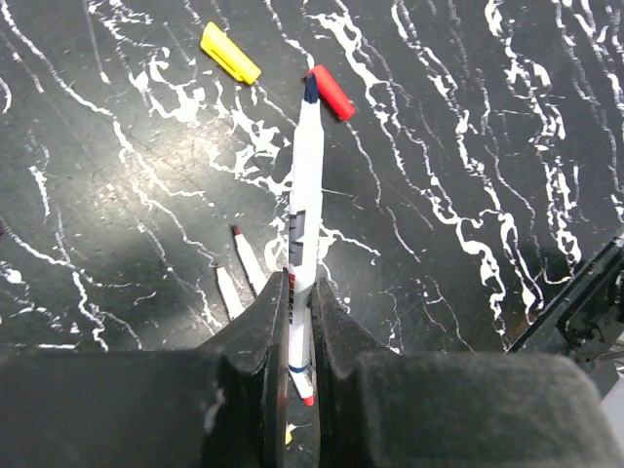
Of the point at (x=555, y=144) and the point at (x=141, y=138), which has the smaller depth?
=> The point at (x=141, y=138), by the look of it.
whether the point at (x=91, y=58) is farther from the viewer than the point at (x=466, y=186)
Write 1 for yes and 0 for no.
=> 0
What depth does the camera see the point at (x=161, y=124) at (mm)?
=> 232 mm.
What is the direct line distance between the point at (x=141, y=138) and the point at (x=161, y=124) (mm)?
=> Estimated: 15 mm.
